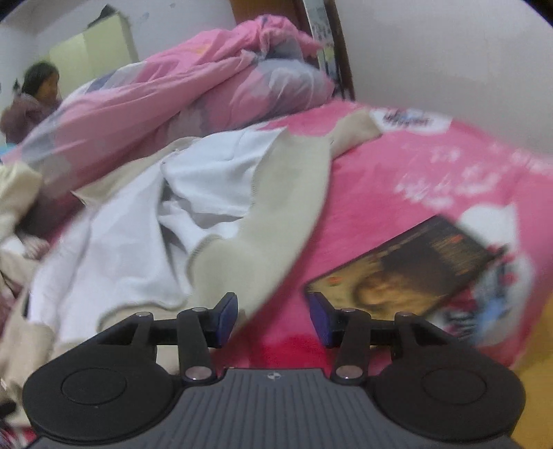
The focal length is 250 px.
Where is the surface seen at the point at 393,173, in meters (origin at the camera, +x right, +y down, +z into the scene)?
(0.157, -0.083, 0.308)

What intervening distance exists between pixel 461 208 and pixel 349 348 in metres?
0.241

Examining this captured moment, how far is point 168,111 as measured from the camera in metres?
0.580

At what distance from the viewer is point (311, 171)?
1.008 ft

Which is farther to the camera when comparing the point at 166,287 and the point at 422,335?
the point at 166,287

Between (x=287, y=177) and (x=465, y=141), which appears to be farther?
(x=465, y=141)

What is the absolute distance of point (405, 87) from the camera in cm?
117.7

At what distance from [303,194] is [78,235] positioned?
40.4 centimetres

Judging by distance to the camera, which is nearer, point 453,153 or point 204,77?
point 453,153

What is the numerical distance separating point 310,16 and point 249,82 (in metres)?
1.925

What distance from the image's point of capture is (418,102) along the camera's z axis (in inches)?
44.82

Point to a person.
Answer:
(35, 100)

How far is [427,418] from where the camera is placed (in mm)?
35

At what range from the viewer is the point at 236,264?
0.649 feet

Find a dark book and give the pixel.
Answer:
[408, 273]

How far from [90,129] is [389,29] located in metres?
1.557

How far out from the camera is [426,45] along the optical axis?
2.805 feet

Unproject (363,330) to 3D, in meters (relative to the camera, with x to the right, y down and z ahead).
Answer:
(0.029, 0.031, 0.077)

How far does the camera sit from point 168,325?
0.271 feet
